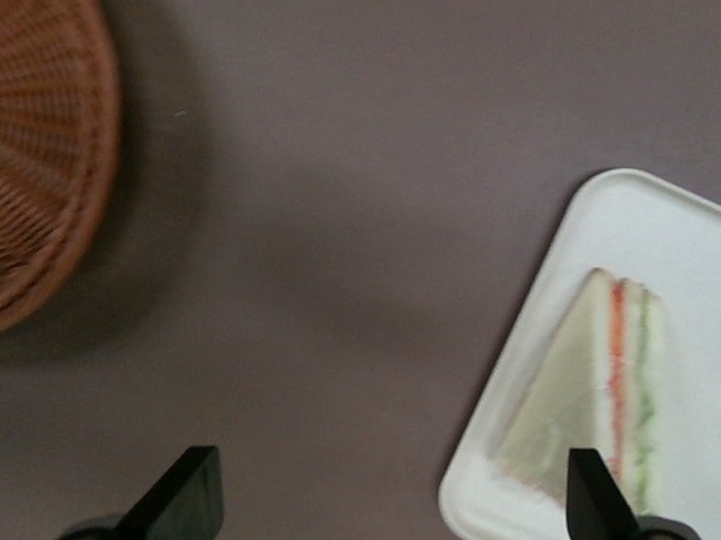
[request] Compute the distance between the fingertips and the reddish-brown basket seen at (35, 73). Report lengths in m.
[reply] 0.354m
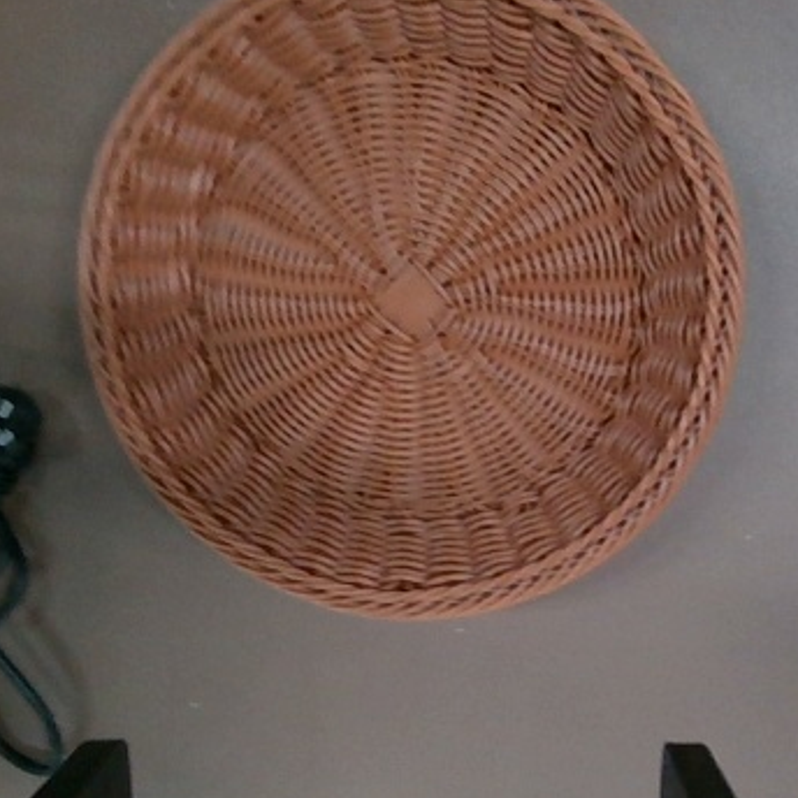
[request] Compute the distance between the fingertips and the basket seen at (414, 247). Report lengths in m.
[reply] 0.311m
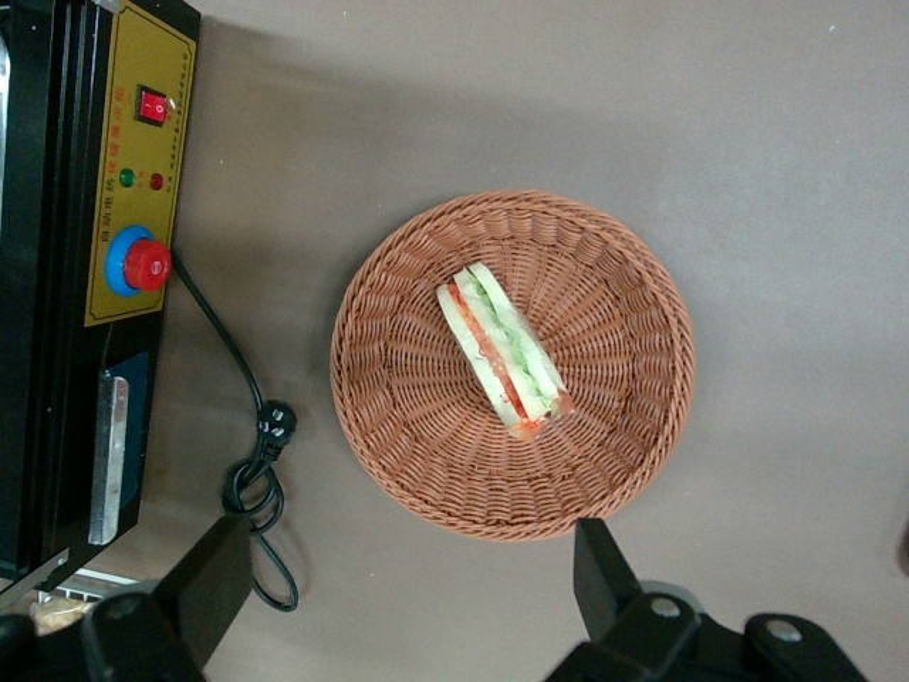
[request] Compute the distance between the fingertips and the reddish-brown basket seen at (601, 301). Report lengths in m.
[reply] 0.344m
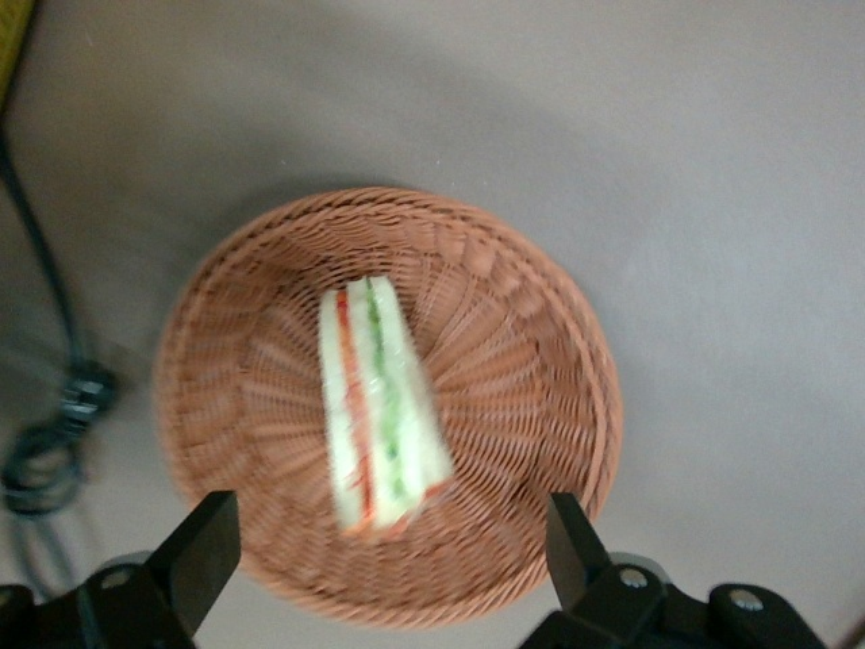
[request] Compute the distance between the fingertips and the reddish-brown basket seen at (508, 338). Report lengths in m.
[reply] 0.201m
